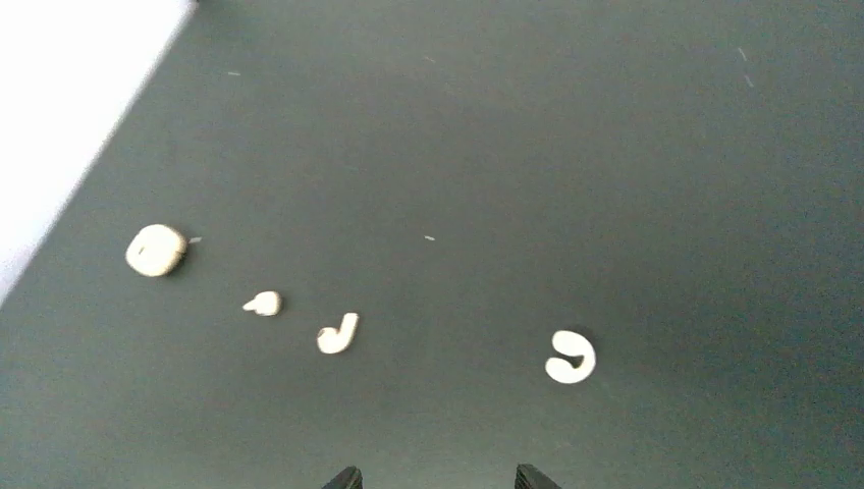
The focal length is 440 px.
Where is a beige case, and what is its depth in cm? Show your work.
Position in the image: (155, 250)
Opposite edges: (139, 273), (171, 228)
Size in pixels = sqrt((171 - 139)**2 + (273 - 228)**2) = 55 px
Physical size ~ 5.0 cm
Distance from the camera = focal length * physical size / size in pixels = 440 * 5.0 / 55 = 40.0 cm
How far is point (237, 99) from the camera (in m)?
0.50
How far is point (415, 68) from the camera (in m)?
0.41
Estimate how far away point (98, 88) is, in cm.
61.9
